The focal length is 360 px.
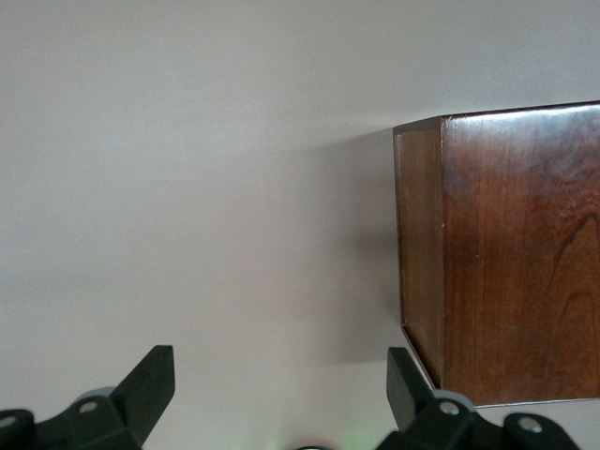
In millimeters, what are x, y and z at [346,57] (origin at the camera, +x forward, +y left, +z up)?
(551, -66, 261)

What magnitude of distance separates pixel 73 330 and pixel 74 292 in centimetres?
7.3

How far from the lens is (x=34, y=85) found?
0.566 m

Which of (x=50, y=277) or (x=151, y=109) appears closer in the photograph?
(x=151, y=109)

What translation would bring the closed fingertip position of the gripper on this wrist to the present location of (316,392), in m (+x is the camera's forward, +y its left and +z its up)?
(0.508, -0.035, -0.241)

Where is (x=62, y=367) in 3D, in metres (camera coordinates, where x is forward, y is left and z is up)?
(0.669, 0.447, -0.256)

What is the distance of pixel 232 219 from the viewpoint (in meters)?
0.607

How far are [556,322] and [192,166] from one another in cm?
54.2

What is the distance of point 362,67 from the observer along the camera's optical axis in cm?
55.4

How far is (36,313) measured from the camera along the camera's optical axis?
25.49 inches

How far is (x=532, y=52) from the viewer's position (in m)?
0.545

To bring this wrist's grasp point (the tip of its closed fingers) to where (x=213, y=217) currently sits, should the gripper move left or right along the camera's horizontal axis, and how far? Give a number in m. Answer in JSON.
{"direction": "left", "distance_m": 0.139}

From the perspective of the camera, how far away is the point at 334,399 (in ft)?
2.213

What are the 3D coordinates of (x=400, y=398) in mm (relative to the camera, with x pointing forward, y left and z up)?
(129, -35, -61)

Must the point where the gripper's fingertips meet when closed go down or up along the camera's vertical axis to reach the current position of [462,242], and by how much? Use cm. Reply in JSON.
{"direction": "up", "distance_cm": 4.8}

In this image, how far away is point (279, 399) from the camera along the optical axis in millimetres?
677

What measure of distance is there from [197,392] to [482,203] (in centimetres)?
58.8

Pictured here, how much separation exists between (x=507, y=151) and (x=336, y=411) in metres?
0.543

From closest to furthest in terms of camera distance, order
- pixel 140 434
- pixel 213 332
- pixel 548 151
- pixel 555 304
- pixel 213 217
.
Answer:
pixel 140 434 < pixel 548 151 < pixel 555 304 < pixel 213 217 < pixel 213 332

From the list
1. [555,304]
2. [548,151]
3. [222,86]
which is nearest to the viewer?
[548,151]

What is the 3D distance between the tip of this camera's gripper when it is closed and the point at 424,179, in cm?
34.0

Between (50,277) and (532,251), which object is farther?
(50,277)

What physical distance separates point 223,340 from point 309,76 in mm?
472

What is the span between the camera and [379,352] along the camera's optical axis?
65.3cm

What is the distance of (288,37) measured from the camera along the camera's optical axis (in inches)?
21.51

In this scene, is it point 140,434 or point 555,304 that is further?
point 555,304

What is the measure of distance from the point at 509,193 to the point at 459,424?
34.0 centimetres
